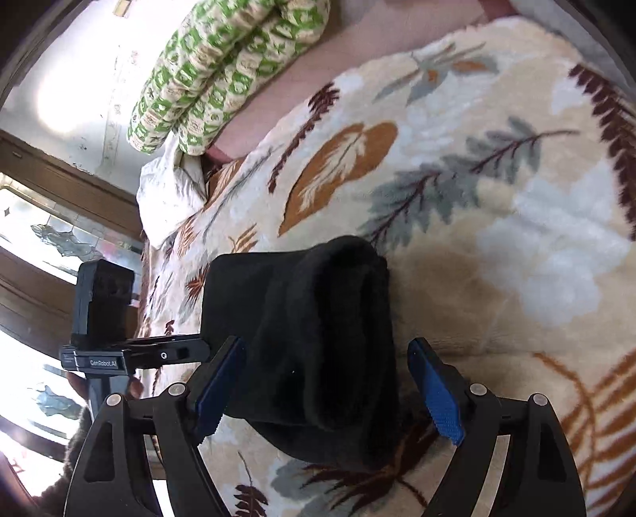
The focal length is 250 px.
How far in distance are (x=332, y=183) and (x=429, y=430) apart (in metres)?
0.228

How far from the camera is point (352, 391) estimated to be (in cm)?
11.6

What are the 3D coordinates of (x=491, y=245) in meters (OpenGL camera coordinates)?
(0.096, 0.016, -0.118)

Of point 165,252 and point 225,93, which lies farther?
point 165,252

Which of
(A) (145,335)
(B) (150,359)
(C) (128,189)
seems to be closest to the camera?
(B) (150,359)

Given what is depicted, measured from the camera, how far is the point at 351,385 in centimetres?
11.7

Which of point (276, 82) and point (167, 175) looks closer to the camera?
point (276, 82)

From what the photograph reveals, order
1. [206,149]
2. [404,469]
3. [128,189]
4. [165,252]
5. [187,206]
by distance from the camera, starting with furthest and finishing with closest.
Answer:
1. [128,189]
2. [165,252]
3. [187,206]
4. [206,149]
5. [404,469]

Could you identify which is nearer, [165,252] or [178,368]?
[178,368]

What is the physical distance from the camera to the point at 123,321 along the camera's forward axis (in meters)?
0.200

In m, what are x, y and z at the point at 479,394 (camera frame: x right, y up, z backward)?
(0.054, -0.042, -0.065)

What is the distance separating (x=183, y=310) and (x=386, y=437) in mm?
442

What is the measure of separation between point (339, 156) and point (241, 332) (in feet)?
0.666

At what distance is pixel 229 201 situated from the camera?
44.1 cm

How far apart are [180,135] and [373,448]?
0.626 m

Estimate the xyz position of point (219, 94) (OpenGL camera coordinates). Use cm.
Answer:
(-18.7, 31.9, -31.7)

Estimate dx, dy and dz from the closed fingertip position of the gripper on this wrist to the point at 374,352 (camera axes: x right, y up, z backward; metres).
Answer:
(0.025, -0.006, 0.004)

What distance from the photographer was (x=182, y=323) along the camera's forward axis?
1.330 feet

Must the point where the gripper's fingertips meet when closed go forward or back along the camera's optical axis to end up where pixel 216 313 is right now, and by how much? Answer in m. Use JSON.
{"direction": "forward", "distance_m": 0.060}

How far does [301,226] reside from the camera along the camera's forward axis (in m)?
0.250

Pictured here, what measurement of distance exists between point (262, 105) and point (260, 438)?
528mm

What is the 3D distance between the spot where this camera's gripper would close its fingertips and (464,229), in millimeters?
107

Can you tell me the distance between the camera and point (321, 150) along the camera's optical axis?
27.8 centimetres

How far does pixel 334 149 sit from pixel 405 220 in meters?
0.149

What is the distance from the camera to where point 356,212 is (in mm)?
203

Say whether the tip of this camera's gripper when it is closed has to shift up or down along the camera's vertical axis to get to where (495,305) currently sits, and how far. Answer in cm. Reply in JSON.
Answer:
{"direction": "up", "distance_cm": 2.0}

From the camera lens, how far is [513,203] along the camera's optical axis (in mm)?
110
